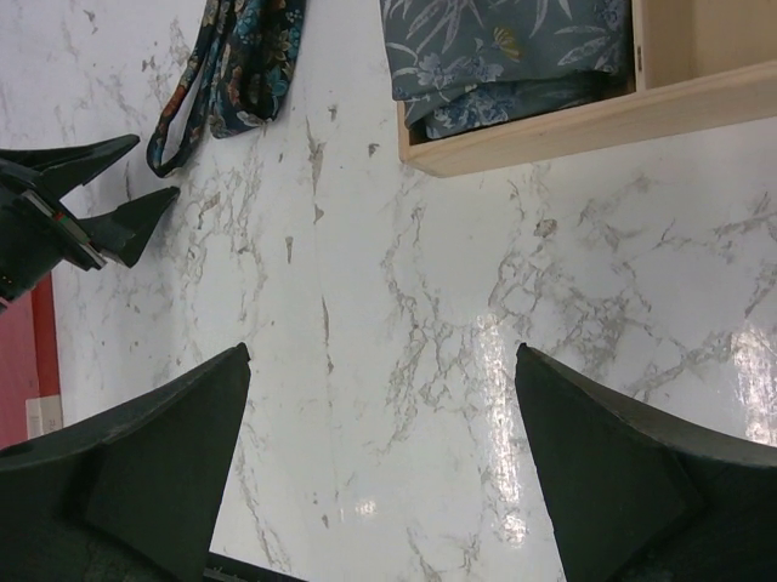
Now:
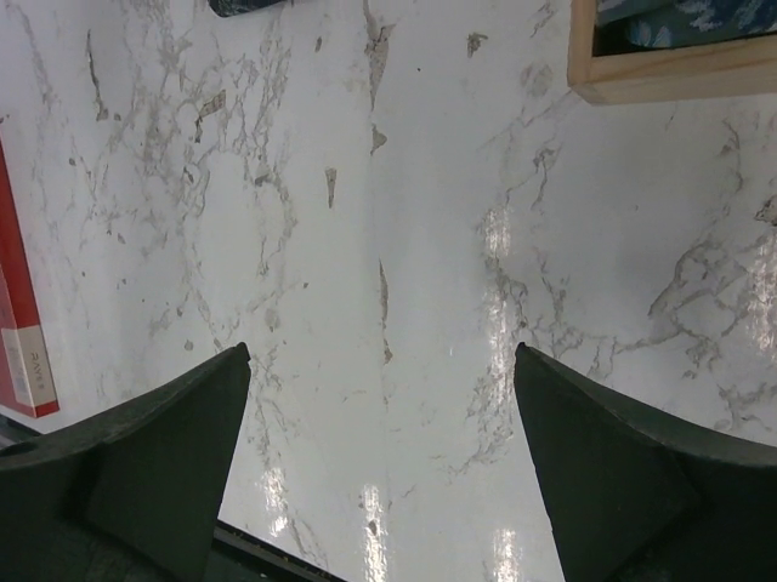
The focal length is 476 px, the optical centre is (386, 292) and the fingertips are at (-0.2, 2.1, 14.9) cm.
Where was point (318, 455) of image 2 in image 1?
[282, 463]
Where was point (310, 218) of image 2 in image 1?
[275, 273]
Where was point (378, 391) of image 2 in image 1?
[324, 397]
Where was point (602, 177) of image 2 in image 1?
[450, 221]
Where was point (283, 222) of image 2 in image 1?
[257, 278]
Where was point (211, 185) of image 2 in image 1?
[208, 258]
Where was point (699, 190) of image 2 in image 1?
[503, 222]
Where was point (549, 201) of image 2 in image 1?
[422, 240]
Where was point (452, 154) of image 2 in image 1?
[364, 218]
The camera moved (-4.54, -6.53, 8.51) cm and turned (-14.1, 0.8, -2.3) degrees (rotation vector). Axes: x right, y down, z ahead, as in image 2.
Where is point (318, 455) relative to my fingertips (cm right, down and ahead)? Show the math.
In image 1: (282, 463)
Lens distortion: small
Corrected for the turn = (282, 463) rotated by (14.1, -0.8, 2.3) degrees = (277, 335)
Shift in y = 335 − 455 = -120 px
Pixels from centre = 335 − 292 = 43 px
Depth = (focal length × move down − pixels from centre × move ahead) ÷ shift = (476 × (-6.53) − 43 × 8.51) ÷ (-120) = (-3108.28 − 365.93) ÷ (-120) = -3474.21 ÷ (-120) = 29.0 cm
Right of the camera = (x − centre x) × depth ÷ focal length = (318 − 386) × 29.0 ÷ 476 = -4.1 cm
Down from the camera = (y − centre y) × depth ÷ focal length = (455 − 292) × 29.0 ÷ 476 = 9.9 cm
From the fingertips = (right, down, depth) − fingertips = (-4.1, 9.9, 29.0) − (-0.2, 2.1, 14.9) = (-3.9, 7.8, 14.1) cm
If I closed now, would that point be between the fingertips? no
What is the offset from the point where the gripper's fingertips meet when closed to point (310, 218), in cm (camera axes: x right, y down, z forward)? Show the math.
In image 1: (275, 273)
Lens distortion: small
Corrected for the turn = (275, 273) rotated by (14.1, -0.8, 2.3) degrees = (266, 147)
Shift in y = 147 − 218 = -71 px
Pixels from centre = 147 − 292 = -145 px
Depth = (focal length × move down − pixels from centre × move ahead) ÷ shift = (476 × (-6.53) − (-145) × 8.51) ÷ (-71) = (-3108.28 − (-1233.95)) ÷ (-71) = -1874.33 ÷ (-71) = 26.4 cm
Right of the camera = (x − centre x) × depth ÷ focal length = (310 − 386) × 26.4 ÷ 476 = -4.2 cm
Down from the camera = (y − centre y) × depth ÷ focal length = (218 − 292) × 26.4 ÷ 476 = -4.1 cm
From the fingertips = (right, down, depth) − fingertips = (-4.2, -4.1, 26.4) − (-0.2, 2.1, 14.9) = (-4.0, -6.2, 11.5) cm
If I closed now, would that point be between the fingertips? no
